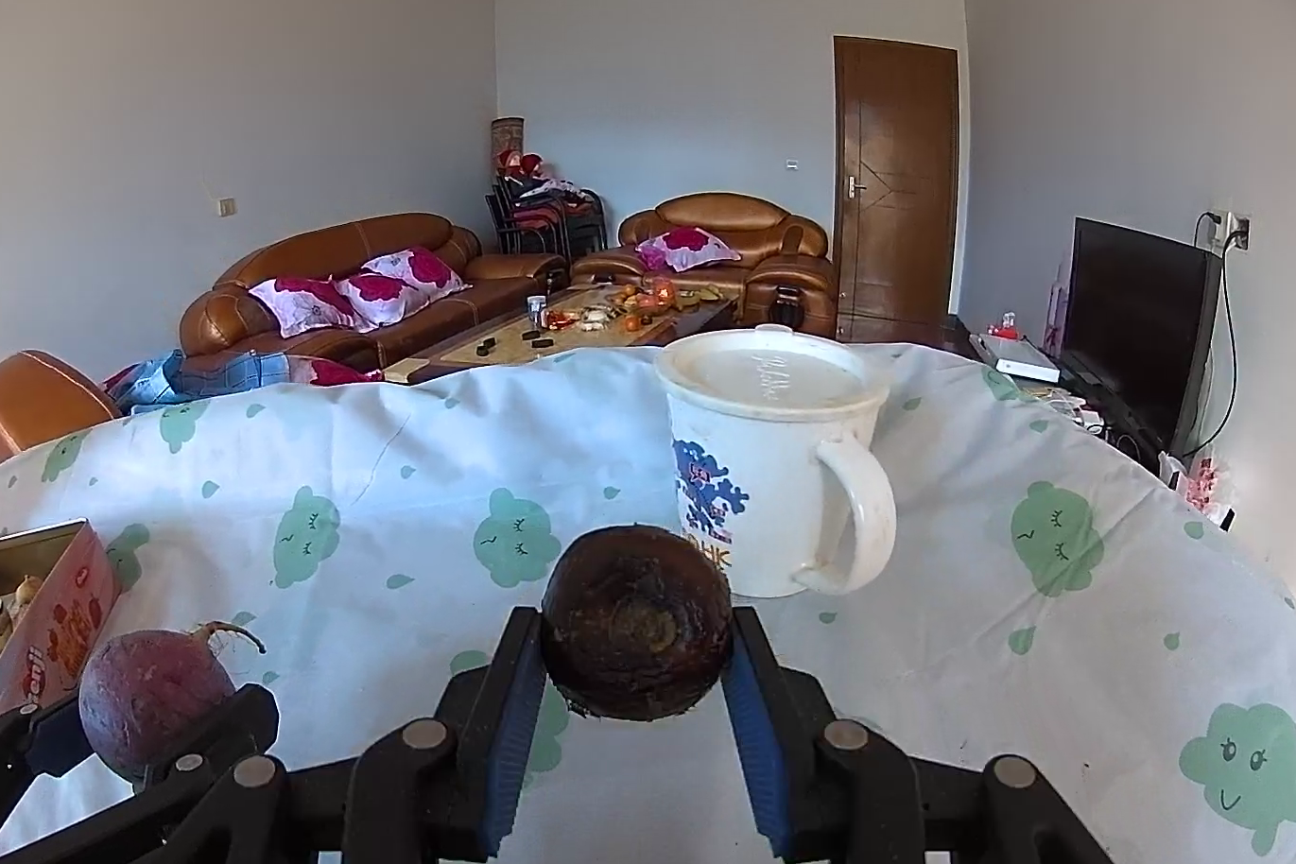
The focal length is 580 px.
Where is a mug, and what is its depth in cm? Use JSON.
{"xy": [771, 408], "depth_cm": 19.9}
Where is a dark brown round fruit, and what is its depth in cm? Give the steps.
Location: (634, 605)
Edges: (633, 719), (638, 525)
Apparent span = sqrt((638 - 633)^2 + (719 - 525)^2) = 194 px
Real span: about 3.9 cm
Distance from the camera = focal length * real span / apparent span = 580 * 3.9 / 194 = 11.7 cm
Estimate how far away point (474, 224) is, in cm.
399.1
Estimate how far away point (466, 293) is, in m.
2.91
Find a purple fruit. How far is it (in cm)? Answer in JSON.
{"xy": [151, 682], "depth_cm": 10.0}
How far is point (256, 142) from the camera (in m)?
2.17
